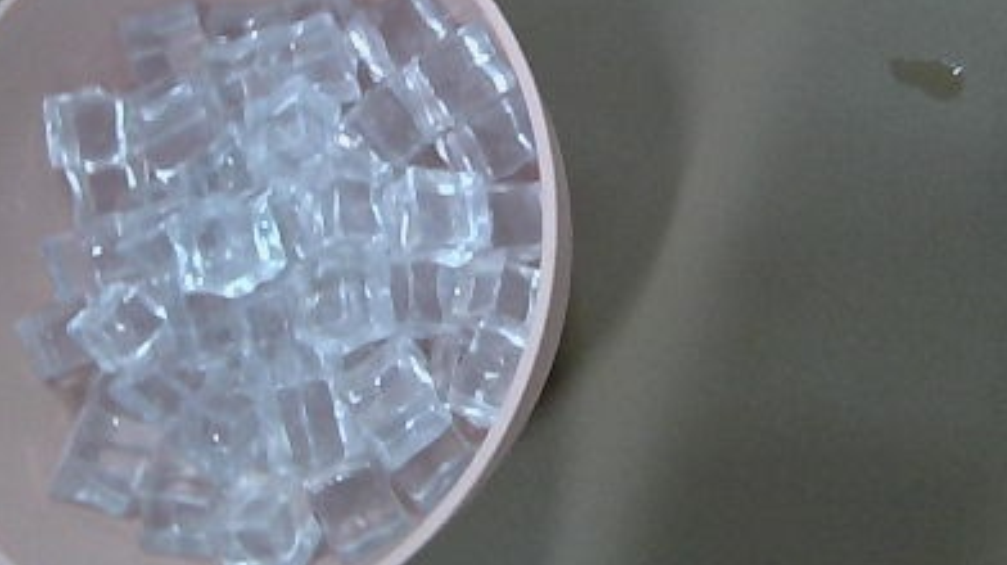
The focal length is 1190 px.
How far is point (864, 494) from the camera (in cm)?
34.5
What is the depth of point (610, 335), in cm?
37.7
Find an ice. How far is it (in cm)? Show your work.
Location: (358, 509)
Edges: (321, 525), (390, 490)
Apparent size = √((390 − 321)² + (525 − 490)²) = 77 px
Physical size ≈ 2.2 cm
Distance = focal length × physical size ÷ apparent size = 1190 × 2.2 ÷ 77 = 34.0 cm
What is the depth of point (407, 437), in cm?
33.5
